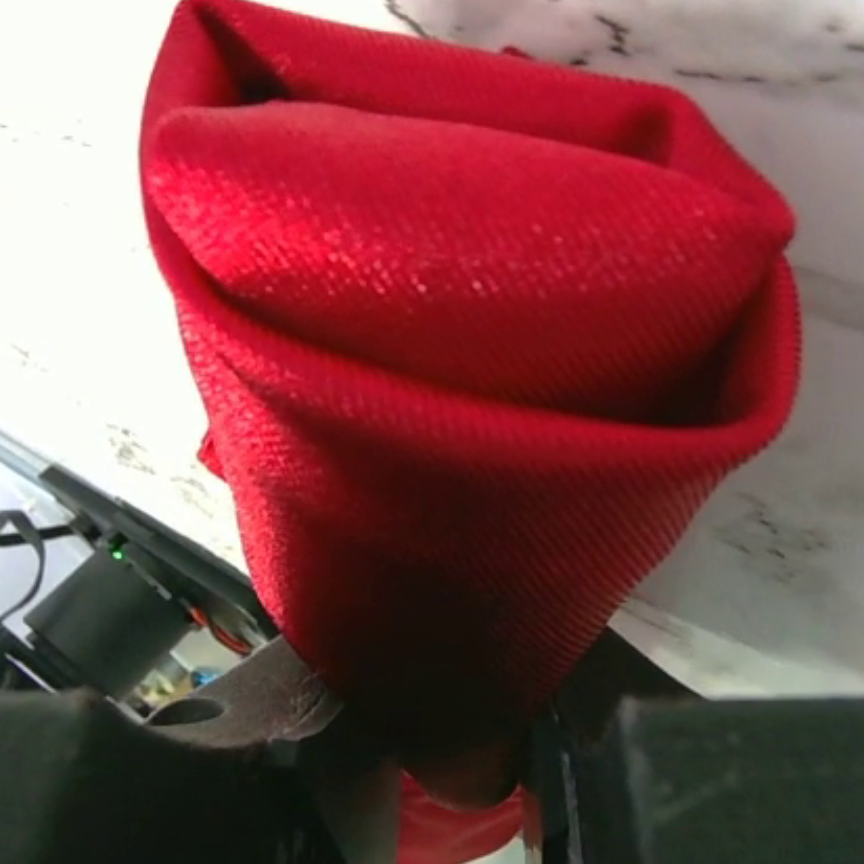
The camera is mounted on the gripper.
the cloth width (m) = 0.04
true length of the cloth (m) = 0.07
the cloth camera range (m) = 0.06
